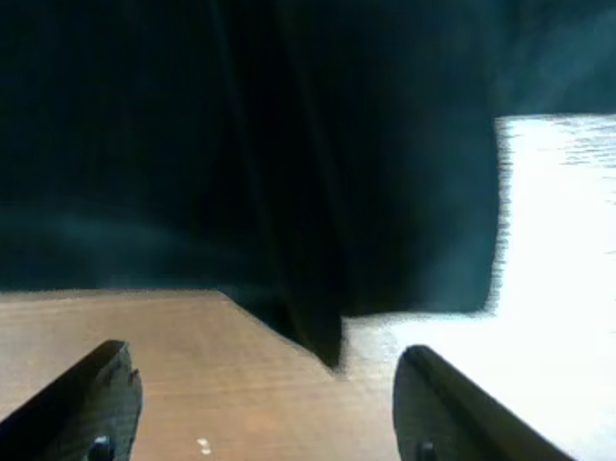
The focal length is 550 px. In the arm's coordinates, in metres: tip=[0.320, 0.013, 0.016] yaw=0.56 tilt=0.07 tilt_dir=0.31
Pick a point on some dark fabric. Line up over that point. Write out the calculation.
Dark fabric: pixel (115, 79)
Going straight down, the gripper lands at: (258, 285)
Gap right in the picture ≈ -0.025 m
Gap up in the picture ≈ 0.044 m
Picture right, in the arm's axes = (cos(yaw), sin(yaw)) = (cos(0.56), sin(0.56)) = (0.847, 0.531)
Picture up, in the arm's axes = (-sin(yaw), cos(yaw)) = (-0.531, 0.847)
Move = gap right · picture right + gap up · picture up = -0.025 · (0.847, 0.531) + 0.044 · (-0.531, 0.847) = (-0.045, 0.024) m
Goal = tip + move = (0.320, 0.013) + (-0.045, 0.024) = (0.275, 0.037) m
Distance to move = √((-0.045)² + 0.024²) = 0.051 m
Lined up already (within 0.02 m)? 0.051 ≥ 0.02, so no
